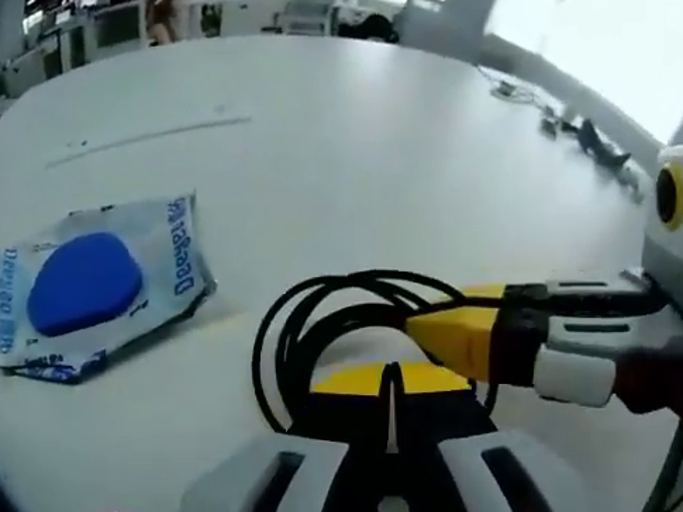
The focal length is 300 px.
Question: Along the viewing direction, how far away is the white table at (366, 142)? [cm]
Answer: The camera is 32.9 cm from the white table at (366, 142).

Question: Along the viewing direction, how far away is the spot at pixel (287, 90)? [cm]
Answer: The camera is 40.1 cm from the spot at pixel (287, 90).

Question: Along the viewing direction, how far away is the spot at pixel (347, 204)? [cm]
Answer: The camera is 25.3 cm from the spot at pixel (347, 204).

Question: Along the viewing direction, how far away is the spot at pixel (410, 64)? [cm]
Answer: The camera is 67.7 cm from the spot at pixel (410, 64).

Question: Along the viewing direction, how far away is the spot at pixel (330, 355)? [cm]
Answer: The camera is 16.8 cm from the spot at pixel (330, 355).

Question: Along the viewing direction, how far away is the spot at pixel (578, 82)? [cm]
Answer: The camera is 130.4 cm from the spot at pixel (578, 82).

